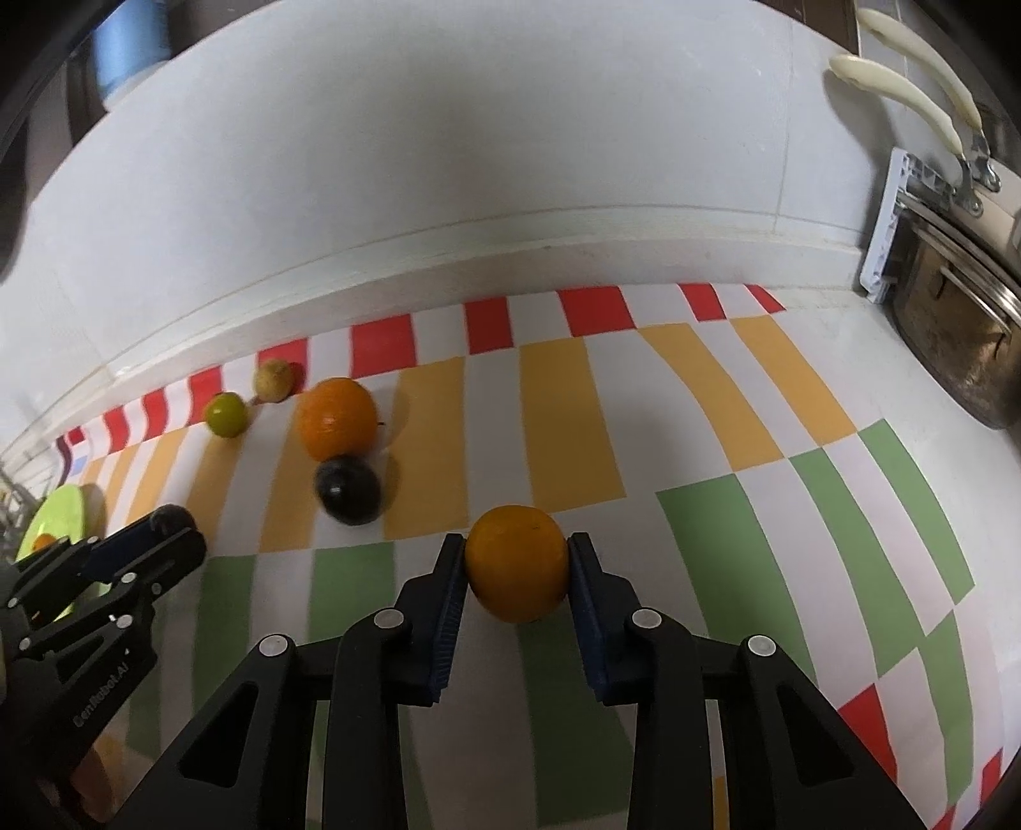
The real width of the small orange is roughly three centimetres.
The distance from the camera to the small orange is ten centimetres.
